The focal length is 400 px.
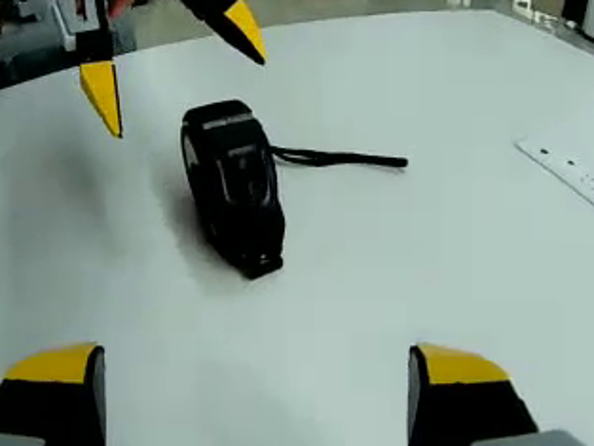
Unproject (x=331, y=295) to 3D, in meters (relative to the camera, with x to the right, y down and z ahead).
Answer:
(0.021, 0.044, 0.240)

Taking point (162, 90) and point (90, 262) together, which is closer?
point (90, 262)

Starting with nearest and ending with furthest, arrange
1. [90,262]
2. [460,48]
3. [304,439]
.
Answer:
[304,439]
[90,262]
[460,48]

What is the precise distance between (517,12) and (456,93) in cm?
486.8

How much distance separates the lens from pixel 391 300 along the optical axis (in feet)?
0.78

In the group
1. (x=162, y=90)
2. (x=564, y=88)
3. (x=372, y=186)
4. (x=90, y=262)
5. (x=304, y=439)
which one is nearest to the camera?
(x=304, y=439)

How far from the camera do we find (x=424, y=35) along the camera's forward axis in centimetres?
63.0

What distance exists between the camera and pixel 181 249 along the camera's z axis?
0.26 metres

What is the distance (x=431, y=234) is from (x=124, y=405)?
225 mm

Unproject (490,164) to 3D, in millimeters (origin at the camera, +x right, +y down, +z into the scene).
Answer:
(184, -49, 346)

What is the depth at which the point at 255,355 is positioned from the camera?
20.9 cm

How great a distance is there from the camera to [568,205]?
0.30 metres

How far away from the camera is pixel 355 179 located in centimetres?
32.2

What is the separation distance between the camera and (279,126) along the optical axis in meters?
0.38

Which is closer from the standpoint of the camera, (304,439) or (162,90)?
(304,439)

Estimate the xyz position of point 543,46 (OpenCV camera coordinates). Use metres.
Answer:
(0.535, -0.344, 0.673)

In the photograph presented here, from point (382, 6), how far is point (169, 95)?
3.76m

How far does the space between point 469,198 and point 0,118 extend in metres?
0.52

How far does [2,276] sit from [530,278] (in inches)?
14.46

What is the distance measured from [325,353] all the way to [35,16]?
122.3 centimetres

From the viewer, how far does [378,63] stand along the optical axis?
0.51m

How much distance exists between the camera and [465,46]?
602 mm

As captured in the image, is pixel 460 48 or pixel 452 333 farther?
pixel 460 48
